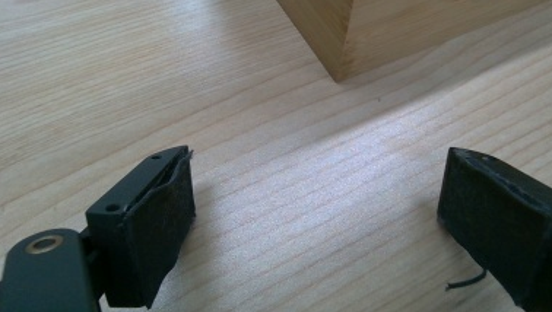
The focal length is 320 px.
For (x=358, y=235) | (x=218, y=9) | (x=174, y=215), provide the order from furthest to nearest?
1. (x=218, y=9)
2. (x=358, y=235)
3. (x=174, y=215)

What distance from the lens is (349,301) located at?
89 millimetres

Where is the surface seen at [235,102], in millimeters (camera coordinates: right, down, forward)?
(-15, -20, 123)

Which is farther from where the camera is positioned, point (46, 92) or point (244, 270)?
point (46, 92)

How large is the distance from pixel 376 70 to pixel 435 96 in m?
0.025

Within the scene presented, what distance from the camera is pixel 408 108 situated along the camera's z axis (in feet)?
0.391

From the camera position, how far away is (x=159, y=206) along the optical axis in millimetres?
71

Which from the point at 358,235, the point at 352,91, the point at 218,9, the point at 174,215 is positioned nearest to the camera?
the point at 174,215

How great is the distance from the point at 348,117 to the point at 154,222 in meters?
0.078

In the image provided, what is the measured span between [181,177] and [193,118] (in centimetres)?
4.3

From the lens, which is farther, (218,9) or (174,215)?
(218,9)

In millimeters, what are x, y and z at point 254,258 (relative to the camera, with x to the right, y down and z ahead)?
(-6, 31, 96)

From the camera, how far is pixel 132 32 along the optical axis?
142 mm

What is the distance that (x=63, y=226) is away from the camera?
10.2 centimetres

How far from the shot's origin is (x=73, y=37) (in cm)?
14.2

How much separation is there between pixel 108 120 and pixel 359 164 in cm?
9.4

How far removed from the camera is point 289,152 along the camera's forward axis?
0.112 m

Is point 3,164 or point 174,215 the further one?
point 3,164

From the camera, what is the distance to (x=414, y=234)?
9.8 cm

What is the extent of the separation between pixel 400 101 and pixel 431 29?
1.22 inches

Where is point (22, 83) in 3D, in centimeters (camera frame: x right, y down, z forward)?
(-10.2, -2.9, 13.0)

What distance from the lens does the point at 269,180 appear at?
10.8 centimetres

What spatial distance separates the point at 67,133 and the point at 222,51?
67 mm
